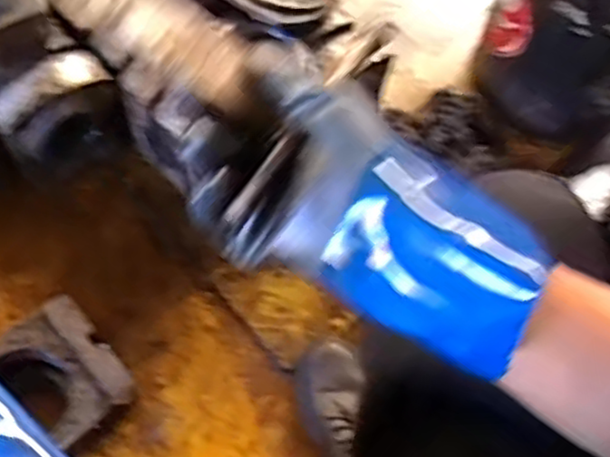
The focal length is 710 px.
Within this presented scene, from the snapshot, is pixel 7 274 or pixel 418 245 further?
pixel 7 274

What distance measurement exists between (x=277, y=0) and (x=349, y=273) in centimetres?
68.1

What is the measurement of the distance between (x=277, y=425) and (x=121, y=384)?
21.1cm

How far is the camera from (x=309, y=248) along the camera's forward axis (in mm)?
379

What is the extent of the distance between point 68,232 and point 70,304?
0.17 metres

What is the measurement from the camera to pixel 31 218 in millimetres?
1012

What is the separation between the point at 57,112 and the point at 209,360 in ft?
1.28

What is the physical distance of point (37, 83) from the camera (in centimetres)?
90.2

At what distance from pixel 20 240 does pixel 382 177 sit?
786mm

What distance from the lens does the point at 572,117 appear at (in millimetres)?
1145

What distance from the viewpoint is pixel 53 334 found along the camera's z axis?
85.5 cm

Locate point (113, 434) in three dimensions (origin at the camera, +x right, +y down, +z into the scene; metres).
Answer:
(-0.245, 0.264, 0.885)

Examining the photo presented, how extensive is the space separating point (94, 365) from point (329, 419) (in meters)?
0.29

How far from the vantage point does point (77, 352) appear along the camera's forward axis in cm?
85.0

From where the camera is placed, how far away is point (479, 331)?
0.36 m

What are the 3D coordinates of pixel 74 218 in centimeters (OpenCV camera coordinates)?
(-33.8, -1.5, 101.4)

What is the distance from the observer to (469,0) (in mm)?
1385

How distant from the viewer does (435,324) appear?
369mm

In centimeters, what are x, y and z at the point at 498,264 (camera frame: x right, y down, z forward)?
(8.6, 1.6, 33.5)

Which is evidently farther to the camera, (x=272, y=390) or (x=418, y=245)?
(x=272, y=390)
